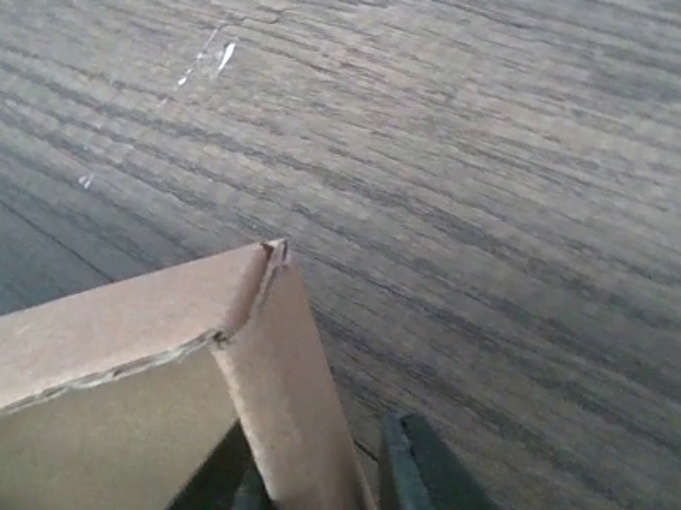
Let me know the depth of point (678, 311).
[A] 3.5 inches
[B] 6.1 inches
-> [B] 6.1 inches
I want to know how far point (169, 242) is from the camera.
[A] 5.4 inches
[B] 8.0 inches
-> [B] 8.0 inches
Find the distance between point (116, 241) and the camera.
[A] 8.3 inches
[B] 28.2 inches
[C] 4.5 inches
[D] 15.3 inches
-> [A] 8.3 inches
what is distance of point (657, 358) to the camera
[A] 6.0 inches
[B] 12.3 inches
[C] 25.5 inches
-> [A] 6.0 inches
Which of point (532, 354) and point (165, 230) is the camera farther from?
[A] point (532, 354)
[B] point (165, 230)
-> [B] point (165, 230)
